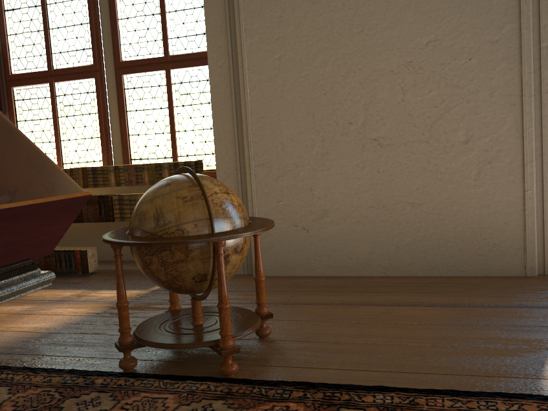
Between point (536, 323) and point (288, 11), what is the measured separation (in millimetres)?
4195

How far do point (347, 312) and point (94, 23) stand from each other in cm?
575

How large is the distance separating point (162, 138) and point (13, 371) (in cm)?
456

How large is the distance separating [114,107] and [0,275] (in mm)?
7114

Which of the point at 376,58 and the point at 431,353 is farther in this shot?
the point at 376,58

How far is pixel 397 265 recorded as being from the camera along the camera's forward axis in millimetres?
6506

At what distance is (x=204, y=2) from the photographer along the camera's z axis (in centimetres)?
690

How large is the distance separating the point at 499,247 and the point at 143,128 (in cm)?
507

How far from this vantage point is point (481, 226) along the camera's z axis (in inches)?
244

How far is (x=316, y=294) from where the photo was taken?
5956mm

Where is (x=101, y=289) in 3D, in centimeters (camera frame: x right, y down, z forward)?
(-204, 100, 684)

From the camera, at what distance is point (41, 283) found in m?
1.80

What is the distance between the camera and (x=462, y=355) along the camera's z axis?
4.03 meters

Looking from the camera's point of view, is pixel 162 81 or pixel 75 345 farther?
pixel 162 81

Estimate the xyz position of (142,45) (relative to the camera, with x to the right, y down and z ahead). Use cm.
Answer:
(-188, -227, 818)

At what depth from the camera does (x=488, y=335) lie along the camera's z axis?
440cm

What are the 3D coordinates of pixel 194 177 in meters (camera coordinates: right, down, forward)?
(-0.57, -0.20, 4.12)

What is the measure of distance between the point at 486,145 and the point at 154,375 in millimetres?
4153

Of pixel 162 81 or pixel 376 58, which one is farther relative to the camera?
pixel 162 81

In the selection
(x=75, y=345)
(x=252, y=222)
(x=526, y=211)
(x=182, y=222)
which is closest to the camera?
(x=182, y=222)

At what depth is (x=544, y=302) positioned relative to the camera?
16.8ft

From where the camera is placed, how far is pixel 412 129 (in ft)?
20.6

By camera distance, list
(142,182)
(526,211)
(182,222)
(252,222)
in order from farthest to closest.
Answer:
(142,182), (526,211), (252,222), (182,222)
